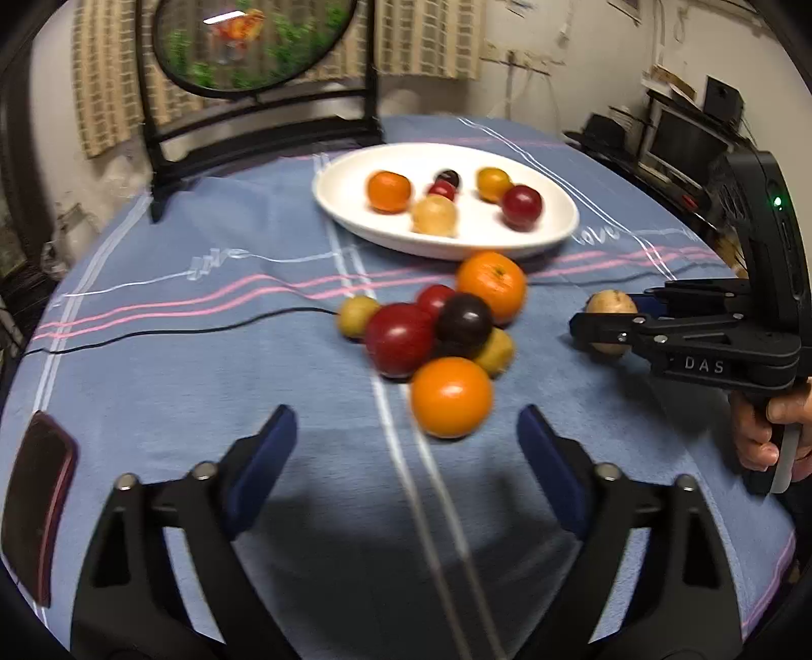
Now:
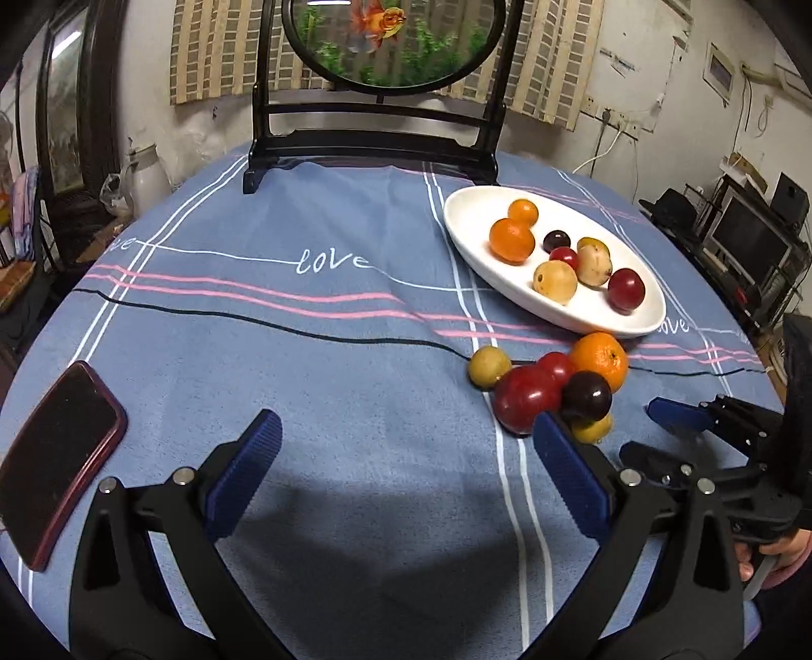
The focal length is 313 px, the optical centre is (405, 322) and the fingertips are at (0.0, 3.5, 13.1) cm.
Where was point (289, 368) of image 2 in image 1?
[184, 365]
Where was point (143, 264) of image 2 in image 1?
[75, 313]
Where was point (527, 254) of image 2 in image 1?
[406, 199]
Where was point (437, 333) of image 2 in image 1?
[309, 298]
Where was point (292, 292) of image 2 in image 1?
[186, 298]
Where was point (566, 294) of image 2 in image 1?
[445, 225]
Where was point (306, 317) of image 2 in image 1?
[196, 317]
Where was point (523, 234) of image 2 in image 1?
[398, 182]
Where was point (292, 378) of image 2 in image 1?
[188, 373]
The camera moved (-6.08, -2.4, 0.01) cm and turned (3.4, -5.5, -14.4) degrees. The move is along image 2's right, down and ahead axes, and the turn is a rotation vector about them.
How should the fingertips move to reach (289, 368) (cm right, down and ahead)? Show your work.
In image 1: (184, 365)
Lens distortion: too large to triangulate
Estimated depth ≈ 17.5 cm
Right of the camera ≈ -6.9 cm
Down from the camera ≈ 2.7 cm
From the fingertips = (right, down, depth) - fingertips = (-6.9, 2.7, 17.5) - (0.0, 3.5, 13.1) = (-6.9, -0.8, 4.4) cm
Between the fingers? no
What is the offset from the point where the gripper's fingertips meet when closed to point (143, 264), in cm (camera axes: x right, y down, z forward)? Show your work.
In image 1: (75, 313)
Lens distortion: too large to triangulate
Estimated depth ≈ 20.8 cm
Right of the camera ≈ -24.0 cm
Down from the camera ≈ -5.3 cm
From the fingertips = (right, down, depth) - fingertips = (-24.0, -5.3, 20.8) - (0.0, 3.5, 13.1) = (-24.0, -8.8, 7.7) cm
Between the fingers? no
